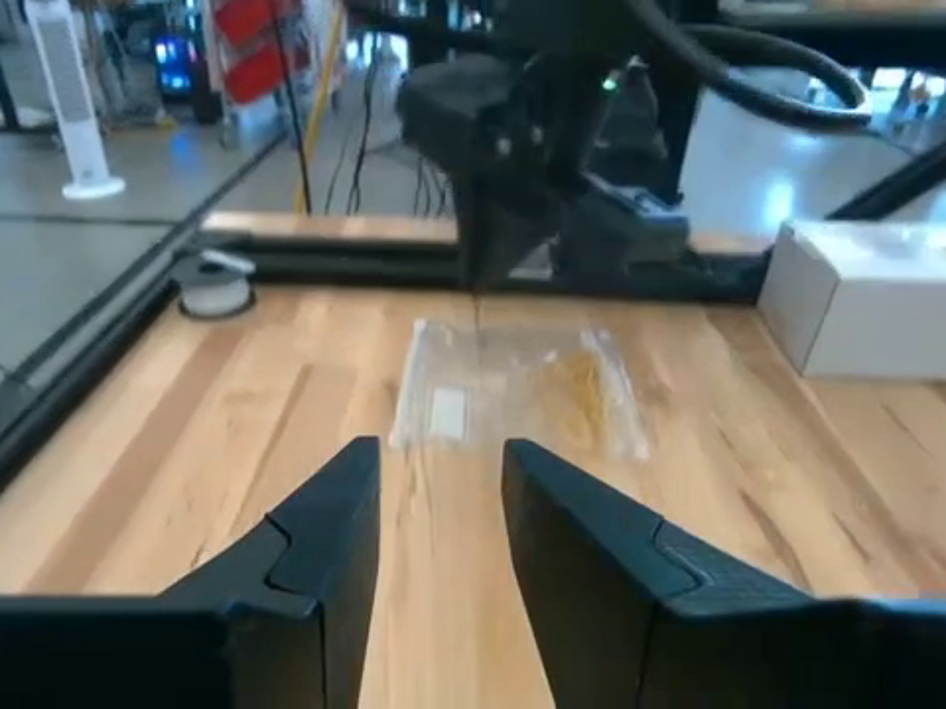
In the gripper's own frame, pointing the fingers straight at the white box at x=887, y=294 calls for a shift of 0.317 metres to the right and 0.045 metres down.
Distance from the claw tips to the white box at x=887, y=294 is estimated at 0.446 metres.
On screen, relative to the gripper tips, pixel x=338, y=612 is lower.
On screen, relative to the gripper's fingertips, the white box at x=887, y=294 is higher.
